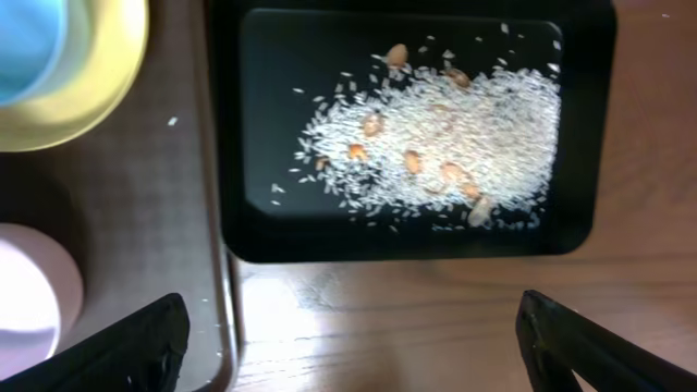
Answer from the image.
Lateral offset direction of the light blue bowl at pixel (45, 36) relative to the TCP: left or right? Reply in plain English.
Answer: To grasp the light blue bowl at pixel (45, 36), the jaws have to slide left.
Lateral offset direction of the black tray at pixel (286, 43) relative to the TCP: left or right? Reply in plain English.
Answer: To grasp the black tray at pixel (286, 43), the jaws have to slide left.
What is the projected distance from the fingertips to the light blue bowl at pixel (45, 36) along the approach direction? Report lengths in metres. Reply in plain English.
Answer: The gripper's remaining advance to be level with the light blue bowl at pixel (45, 36) is 0.187 m.
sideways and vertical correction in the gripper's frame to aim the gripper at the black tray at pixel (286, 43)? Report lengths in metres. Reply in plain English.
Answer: The in-plane displacement from the gripper axis to the black tray at pixel (286, 43) amounts to 0.044 m to the left and 0.065 m up.
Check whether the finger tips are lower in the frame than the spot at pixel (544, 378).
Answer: No.
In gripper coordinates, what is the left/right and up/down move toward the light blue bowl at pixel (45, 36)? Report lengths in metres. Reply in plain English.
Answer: Aligning the claw with the light blue bowl at pixel (45, 36) in the tool frame takes 0.205 m to the left and 0.070 m up.
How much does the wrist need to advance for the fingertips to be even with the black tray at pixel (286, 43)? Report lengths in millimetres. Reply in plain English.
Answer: The gripper's remaining advance to be level with the black tray at pixel (286, 43) is 208 mm.
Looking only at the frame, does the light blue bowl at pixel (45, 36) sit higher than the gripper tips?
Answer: Yes.
